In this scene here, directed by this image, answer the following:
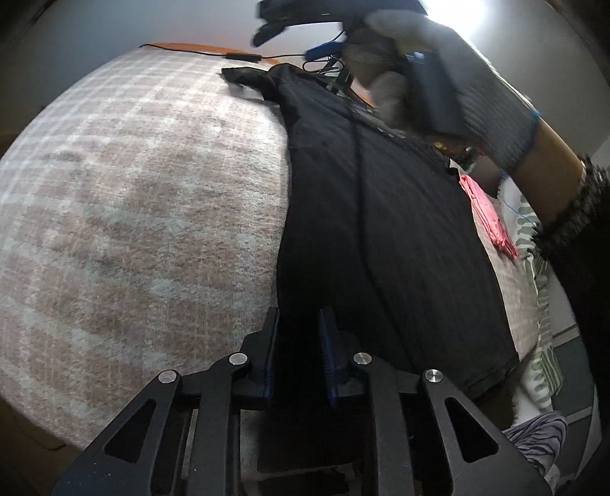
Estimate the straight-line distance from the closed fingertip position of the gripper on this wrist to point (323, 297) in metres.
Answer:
0.016

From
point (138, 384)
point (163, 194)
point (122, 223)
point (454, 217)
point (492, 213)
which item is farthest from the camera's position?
point (492, 213)

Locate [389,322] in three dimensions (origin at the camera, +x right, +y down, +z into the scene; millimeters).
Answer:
(62, 50, 148)

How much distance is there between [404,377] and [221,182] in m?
0.155

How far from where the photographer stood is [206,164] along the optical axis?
0.506ft

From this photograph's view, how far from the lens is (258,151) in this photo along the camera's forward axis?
184 mm

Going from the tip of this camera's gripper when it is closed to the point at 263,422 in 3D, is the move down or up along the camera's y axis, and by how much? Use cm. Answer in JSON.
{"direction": "down", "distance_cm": 4.9}

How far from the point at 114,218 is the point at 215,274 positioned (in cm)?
7.3

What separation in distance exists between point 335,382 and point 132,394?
92mm

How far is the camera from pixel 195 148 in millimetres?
158

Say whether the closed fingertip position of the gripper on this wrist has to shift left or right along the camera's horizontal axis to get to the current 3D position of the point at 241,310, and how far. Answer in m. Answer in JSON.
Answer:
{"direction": "left", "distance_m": 0.031}

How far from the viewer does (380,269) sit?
6.56 inches

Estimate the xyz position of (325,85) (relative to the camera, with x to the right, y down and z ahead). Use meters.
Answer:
(0.046, -0.294, 0.338)

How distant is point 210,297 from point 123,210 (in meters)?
0.078

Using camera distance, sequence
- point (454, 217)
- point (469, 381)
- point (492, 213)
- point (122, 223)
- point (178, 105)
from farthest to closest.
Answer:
point (492, 213) → point (454, 217) → point (178, 105) → point (469, 381) → point (122, 223)

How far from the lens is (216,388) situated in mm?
60

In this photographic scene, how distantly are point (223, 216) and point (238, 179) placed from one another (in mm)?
36

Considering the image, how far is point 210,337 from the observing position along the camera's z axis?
0.102 meters

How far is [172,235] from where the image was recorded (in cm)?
11.8

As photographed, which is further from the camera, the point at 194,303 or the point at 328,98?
the point at 328,98

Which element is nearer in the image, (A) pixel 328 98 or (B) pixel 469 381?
(B) pixel 469 381

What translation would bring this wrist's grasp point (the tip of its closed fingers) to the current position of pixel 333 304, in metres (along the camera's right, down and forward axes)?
(0.020, -0.002, 0.005)

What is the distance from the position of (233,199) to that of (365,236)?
10.2 centimetres

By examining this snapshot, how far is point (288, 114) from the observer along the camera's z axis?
220 millimetres

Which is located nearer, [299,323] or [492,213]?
[299,323]

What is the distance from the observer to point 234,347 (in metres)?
0.105

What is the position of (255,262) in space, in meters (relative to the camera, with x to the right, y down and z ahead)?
(-0.026, 0.007, 0.134)
